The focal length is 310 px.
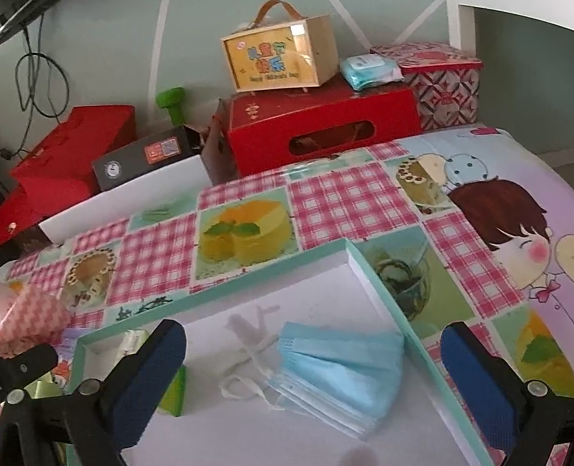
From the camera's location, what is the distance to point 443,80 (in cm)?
48.2

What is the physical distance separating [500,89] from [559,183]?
24.51 inches

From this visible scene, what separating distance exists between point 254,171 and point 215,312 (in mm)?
283

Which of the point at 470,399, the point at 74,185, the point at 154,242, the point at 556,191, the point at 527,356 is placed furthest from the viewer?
the point at 74,185

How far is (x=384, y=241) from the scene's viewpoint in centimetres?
27.6

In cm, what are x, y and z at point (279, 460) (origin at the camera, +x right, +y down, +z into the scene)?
(-0.8, 14.8, 16.0)

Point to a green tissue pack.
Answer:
(173, 392)

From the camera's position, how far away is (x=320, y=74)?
1.604 feet

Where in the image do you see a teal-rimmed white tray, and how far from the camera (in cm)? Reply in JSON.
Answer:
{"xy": [225, 295], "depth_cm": 25.6}

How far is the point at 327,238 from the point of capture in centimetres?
29.7

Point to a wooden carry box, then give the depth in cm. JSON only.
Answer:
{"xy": [280, 54], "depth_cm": 48.7}

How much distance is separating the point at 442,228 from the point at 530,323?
128 millimetres

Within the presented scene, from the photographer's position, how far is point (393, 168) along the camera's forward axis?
0.353 meters

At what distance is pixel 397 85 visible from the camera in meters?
0.469

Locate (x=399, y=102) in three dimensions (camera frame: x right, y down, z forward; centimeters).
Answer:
(18.6, -22.2, 45.8)

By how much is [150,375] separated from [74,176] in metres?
0.510

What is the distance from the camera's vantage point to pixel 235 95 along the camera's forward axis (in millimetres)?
624

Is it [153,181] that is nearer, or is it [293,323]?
[293,323]

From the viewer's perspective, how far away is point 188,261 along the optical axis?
12.80 inches

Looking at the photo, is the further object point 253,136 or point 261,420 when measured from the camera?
point 253,136
